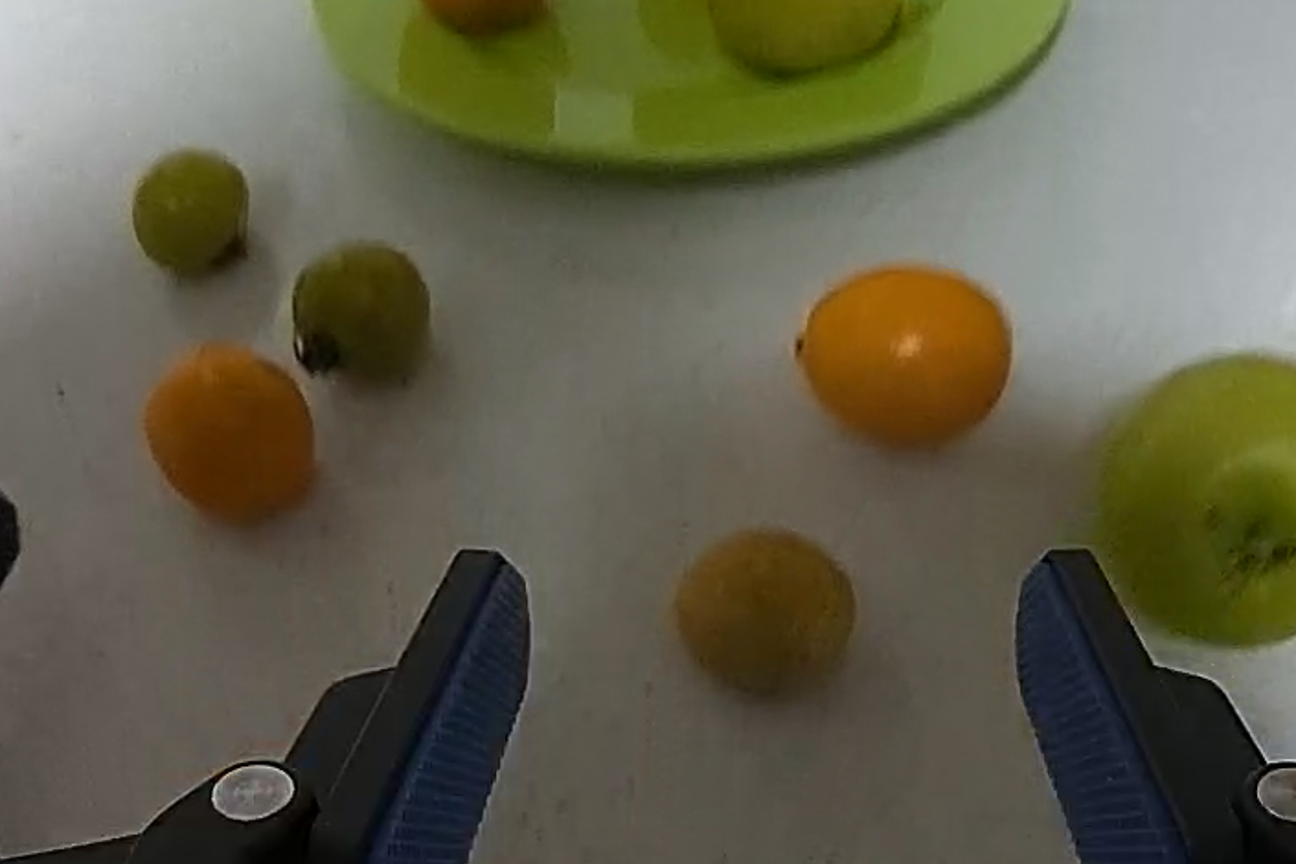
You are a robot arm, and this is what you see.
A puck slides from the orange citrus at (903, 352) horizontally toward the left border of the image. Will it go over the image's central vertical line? yes
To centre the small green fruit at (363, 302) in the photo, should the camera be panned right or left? left
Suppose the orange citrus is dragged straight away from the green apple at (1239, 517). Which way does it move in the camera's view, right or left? left
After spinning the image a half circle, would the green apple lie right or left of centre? left
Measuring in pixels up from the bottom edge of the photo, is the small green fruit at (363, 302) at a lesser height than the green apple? no
